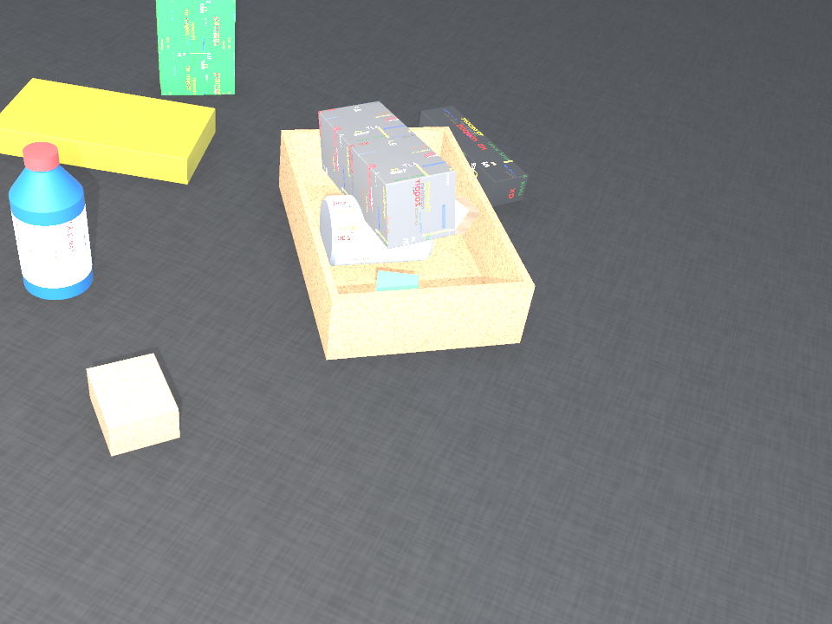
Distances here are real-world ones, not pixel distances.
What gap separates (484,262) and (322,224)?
17.8 cm

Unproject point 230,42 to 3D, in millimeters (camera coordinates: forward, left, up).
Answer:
(1231, 239, 347)

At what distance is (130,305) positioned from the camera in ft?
3.082

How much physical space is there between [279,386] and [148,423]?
13.4 centimetres

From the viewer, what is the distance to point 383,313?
0.895m

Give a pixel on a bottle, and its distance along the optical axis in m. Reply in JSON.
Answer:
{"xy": [50, 226], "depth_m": 0.876}

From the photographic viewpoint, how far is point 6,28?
52.77 inches

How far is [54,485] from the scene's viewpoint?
76.7cm

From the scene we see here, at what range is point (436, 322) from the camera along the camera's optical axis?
0.922 m

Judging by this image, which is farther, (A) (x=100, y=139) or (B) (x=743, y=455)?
(A) (x=100, y=139)

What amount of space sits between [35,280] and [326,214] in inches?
11.49

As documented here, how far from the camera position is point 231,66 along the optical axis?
125.3 cm

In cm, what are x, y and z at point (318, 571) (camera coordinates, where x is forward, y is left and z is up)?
(73.8, 7.5, -20.1)

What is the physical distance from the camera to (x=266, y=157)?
117.4 cm

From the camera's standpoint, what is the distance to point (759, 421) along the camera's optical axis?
0.929m

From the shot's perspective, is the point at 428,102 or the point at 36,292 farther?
the point at 428,102

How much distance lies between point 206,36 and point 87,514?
2.269 feet

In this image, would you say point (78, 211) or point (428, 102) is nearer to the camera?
point (78, 211)
